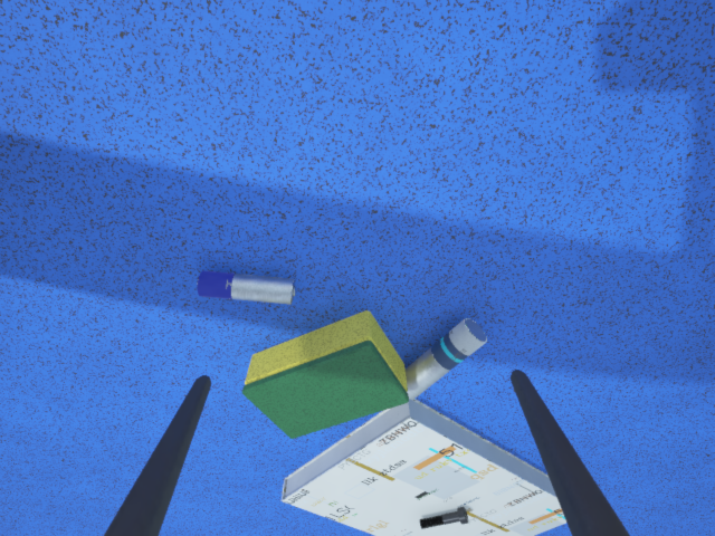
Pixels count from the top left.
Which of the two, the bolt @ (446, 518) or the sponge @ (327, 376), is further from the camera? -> The bolt
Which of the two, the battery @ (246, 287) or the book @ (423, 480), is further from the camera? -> The book
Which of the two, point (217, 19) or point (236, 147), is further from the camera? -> Point (236, 147)
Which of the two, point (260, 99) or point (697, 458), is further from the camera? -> Point (697, 458)
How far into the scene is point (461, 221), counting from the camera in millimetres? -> 203 mm
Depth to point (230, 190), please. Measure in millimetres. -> 192 mm
